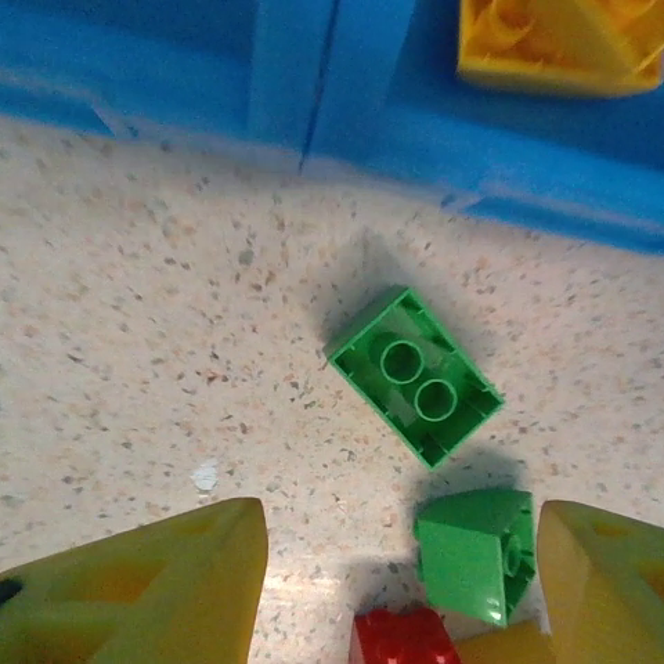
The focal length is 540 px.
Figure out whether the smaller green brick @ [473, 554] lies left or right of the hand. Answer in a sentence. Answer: To line up with the smaller green brick @ [473, 554], the gripper must shift right.
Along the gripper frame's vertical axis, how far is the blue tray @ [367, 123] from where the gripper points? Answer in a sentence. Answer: For the arm to point straight at the blue tray @ [367, 123], its up/down shift in the tool frame is 6.1 cm up.
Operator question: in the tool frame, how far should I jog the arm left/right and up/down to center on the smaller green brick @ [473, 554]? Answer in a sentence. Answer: The sideways and vertical offset from the gripper's axis to the smaller green brick @ [473, 554] is 2.3 cm right and 6.5 cm down.
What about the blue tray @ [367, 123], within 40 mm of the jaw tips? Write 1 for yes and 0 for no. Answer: 0
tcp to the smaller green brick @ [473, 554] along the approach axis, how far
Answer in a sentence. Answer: The forward distance from the fingertips along the tool axis to the smaller green brick @ [473, 554] is 5.0 cm.
